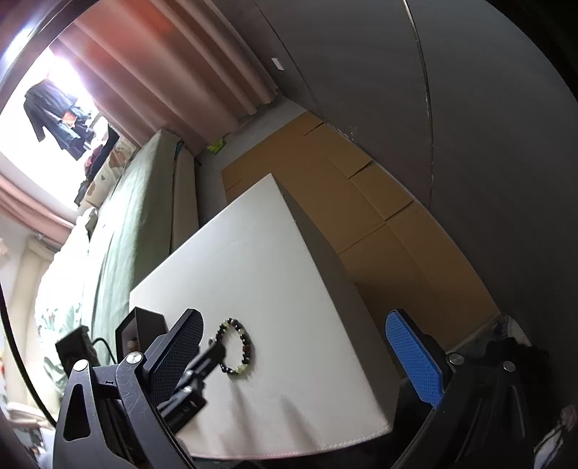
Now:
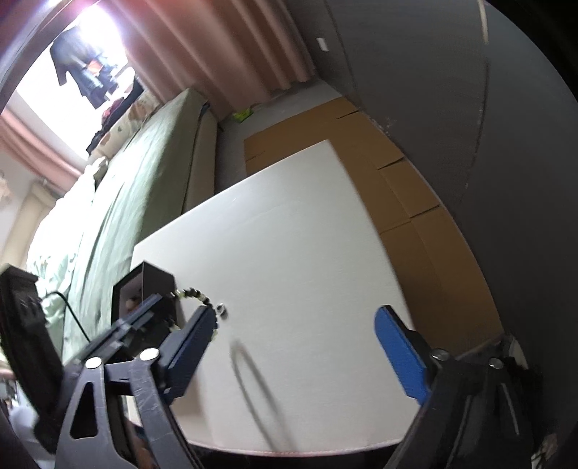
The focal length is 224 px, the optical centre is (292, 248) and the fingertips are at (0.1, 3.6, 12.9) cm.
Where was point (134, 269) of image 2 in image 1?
[129, 314]
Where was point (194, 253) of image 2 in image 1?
[176, 293]
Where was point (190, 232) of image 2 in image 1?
[171, 275]
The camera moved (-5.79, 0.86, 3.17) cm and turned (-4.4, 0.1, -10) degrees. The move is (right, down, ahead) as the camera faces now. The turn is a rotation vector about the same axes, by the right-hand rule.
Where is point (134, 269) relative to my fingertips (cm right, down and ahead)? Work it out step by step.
In image 1: (129, 314)
Lens distortion: too large to triangulate
Estimated depth ≈ 26.2 cm
Right of the camera ≈ -22.7 cm
Down from the camera ≈ 3.1 cm
From the fingertips = (right, down, depth) - fingertips = (-22.7, 3.1, 26.2) - (0.1, 3.6, 12.9) = (-22.8, -0.5, 13.3) cm
Between the fingers? no
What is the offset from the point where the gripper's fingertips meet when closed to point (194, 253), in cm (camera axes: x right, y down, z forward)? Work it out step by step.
In image 1: (176, 293)
Lens distortion: too large to triangulate
Estimated depth ≈ 30.3 cm
Right of the camera ≈ -14.3 cm
Down from the camera ≈ 0.7 cm
From the fingertips = (right, down, depth) - fingertips = (-14.3, 0.7, 30.3) - (0.1, 3.6, 12.9) = (-14.4, -2.9, 17.4) cm
Between the fingers? no
